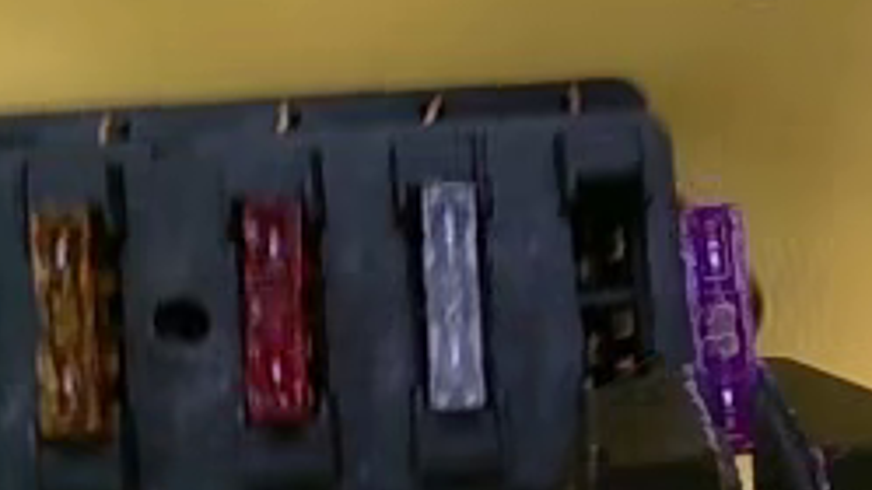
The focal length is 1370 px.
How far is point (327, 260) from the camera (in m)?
0.130
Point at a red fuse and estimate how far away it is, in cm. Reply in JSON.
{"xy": [278, 274], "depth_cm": 12.7}
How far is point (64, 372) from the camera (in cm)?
12.2
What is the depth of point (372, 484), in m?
0.128
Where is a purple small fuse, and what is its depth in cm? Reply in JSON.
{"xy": [716, 243], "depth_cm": 13.2}
